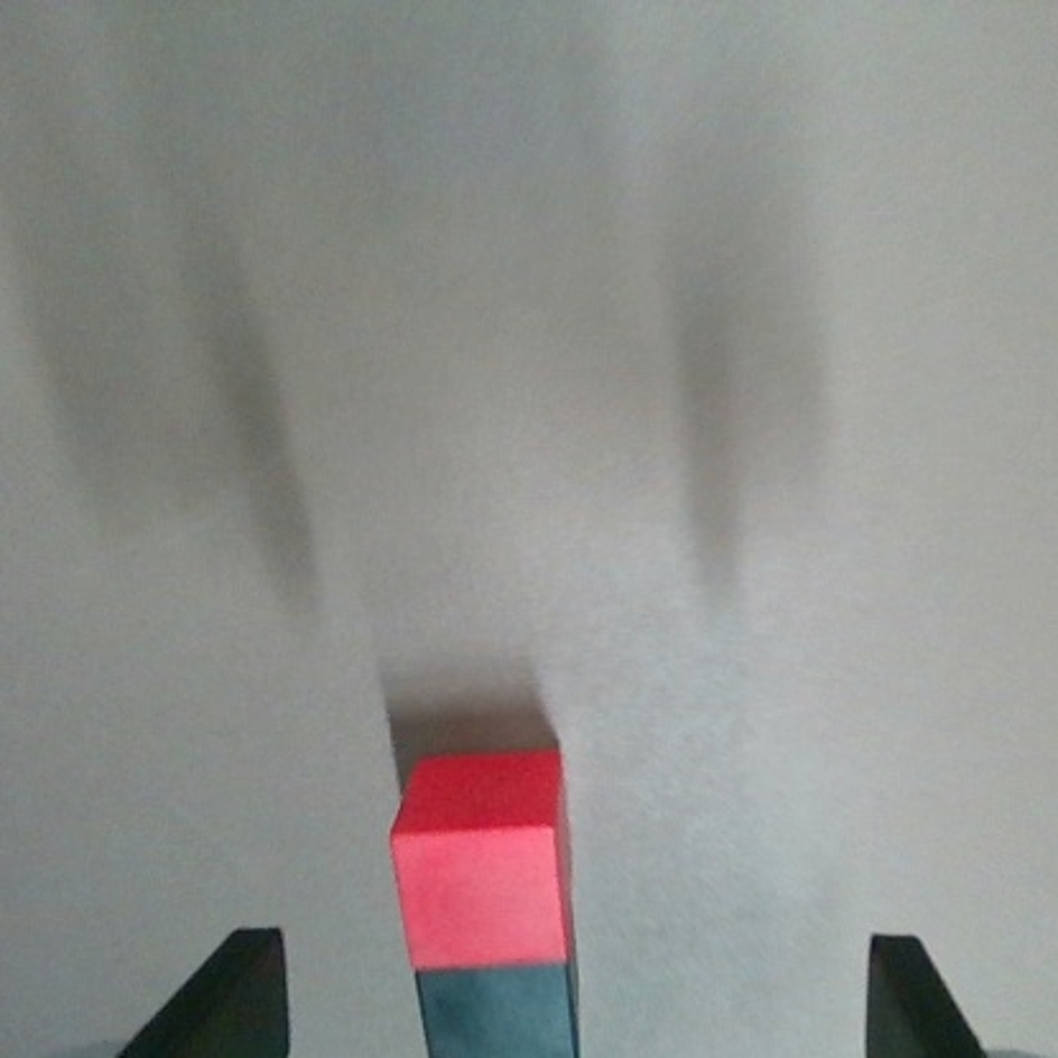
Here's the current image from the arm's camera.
The span of the red block near (478, 834) from edge to edge is 3.0 centimetres.
